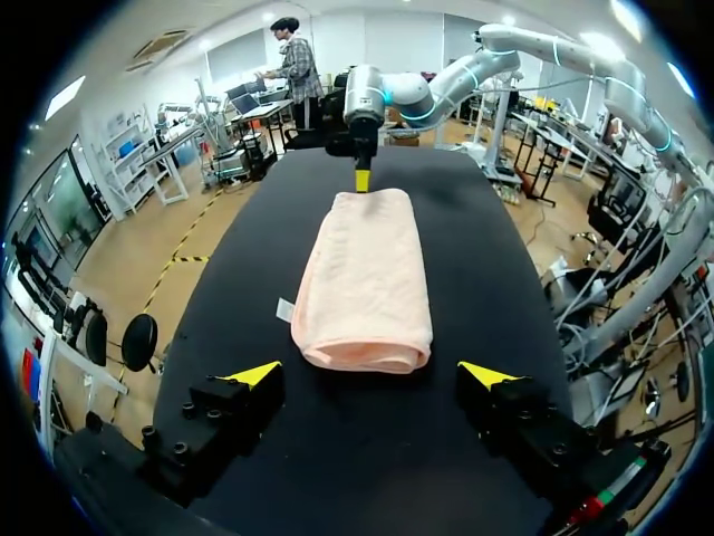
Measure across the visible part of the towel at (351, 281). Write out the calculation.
Physical span ≈ 18.8 cm
Edge pixels: (301, 281), (425, 281)
Span in pixels = 425 − 301 = 124 px
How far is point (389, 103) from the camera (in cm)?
45.7
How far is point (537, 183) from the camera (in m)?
1.951
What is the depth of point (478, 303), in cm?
35.3
